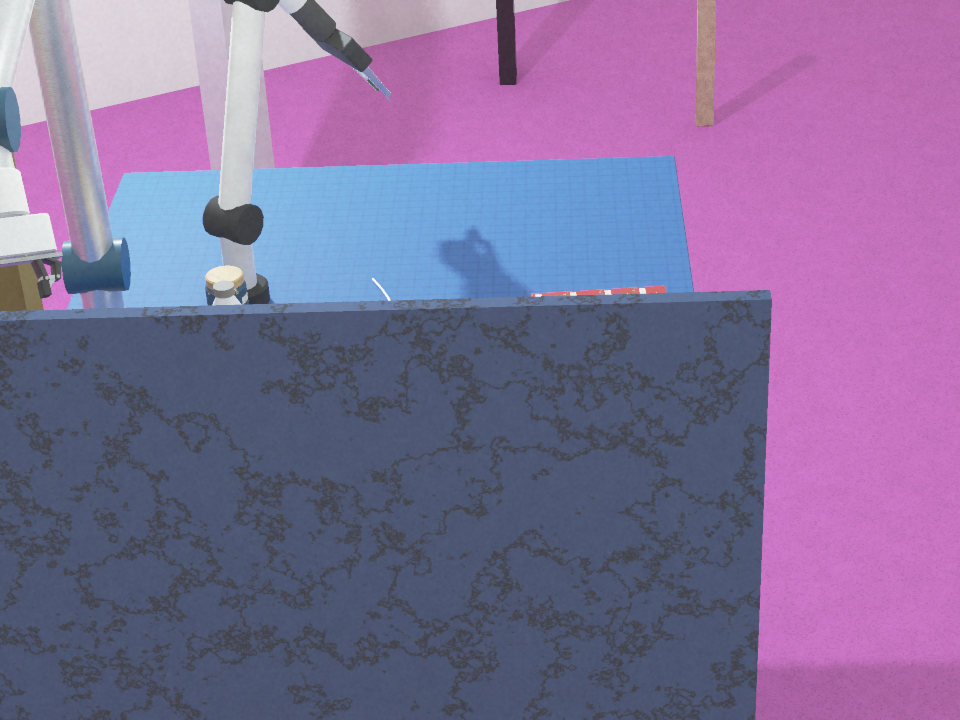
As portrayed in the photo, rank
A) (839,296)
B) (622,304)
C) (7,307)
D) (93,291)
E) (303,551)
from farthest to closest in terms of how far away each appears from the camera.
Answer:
(839,296)
(7,307)
(93,291)
(303,551)
(622,304)

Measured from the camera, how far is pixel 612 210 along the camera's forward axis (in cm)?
323.1

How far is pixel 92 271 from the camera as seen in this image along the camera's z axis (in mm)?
2825

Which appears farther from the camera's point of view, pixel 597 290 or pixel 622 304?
pixel 597 290

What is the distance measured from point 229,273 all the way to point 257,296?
0.124 m

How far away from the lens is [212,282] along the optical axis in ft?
9.316

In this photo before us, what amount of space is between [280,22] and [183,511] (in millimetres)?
4272

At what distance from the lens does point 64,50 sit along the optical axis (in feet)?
8.638

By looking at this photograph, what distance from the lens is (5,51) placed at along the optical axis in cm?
238.7

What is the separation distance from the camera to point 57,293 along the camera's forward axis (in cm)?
500.5

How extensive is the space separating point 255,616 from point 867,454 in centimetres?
230.3

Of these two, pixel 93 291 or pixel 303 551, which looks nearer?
pixel 303 551

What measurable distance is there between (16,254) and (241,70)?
0.638 metres

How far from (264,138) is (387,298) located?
6.309ft

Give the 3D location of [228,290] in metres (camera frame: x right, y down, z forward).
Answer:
(-0.359, -0.099, 2.695)

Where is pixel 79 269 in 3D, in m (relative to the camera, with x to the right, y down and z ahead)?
(-0.599, -0.135, 2.823)

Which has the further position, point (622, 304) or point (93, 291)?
point (93, 291)

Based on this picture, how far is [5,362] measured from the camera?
2.018 meters

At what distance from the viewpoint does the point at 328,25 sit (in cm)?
305.8

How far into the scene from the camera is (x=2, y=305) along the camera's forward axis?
3.892m

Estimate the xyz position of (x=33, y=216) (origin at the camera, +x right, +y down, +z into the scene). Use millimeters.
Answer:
(-554, -178, 2346)

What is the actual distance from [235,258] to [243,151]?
0.570ft

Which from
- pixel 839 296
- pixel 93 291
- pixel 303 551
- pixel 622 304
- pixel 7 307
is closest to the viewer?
pixel 622 304
